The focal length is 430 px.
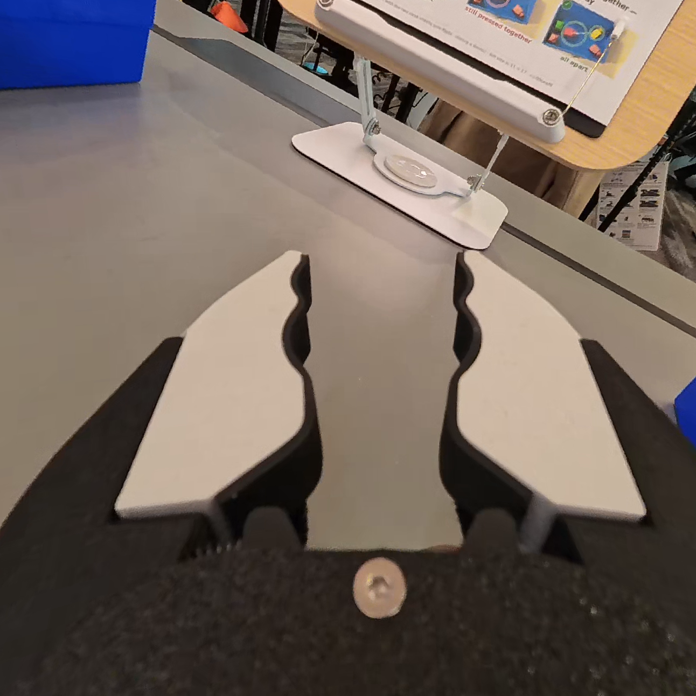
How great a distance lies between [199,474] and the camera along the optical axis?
0.232 ft

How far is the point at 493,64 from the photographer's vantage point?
29.1 cm

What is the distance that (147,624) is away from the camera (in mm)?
53

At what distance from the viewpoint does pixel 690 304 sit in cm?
47.2

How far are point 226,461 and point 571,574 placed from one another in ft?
0.162

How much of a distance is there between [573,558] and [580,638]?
1.3 centimetres

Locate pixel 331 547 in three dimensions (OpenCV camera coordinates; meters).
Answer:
(-0.005, 0.072, 0.178)

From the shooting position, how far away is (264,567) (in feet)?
0.184

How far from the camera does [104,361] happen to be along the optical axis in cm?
20.1

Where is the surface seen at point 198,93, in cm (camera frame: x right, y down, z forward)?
(-15.2, -26.6, 42.9)

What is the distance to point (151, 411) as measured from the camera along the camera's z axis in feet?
0.263

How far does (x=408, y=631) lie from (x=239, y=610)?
0.060ft

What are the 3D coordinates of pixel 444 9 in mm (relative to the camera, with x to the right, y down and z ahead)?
(74, -260, 292)

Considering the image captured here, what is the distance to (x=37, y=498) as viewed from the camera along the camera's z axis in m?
0.070

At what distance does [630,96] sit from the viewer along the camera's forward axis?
0.277 metres
